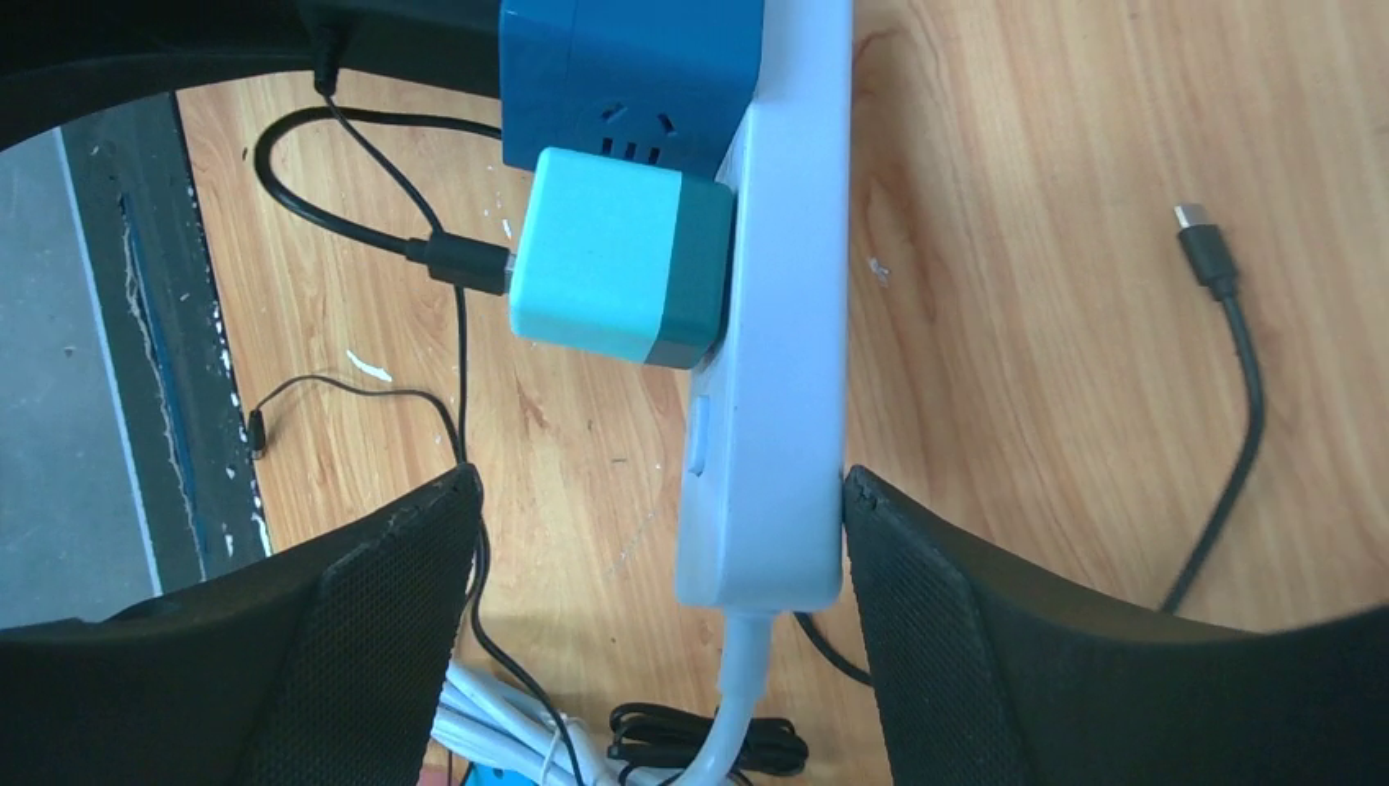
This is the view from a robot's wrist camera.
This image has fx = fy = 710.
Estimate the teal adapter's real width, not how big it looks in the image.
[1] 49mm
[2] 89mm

[1]

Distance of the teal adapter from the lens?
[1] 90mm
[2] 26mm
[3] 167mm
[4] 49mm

[3]

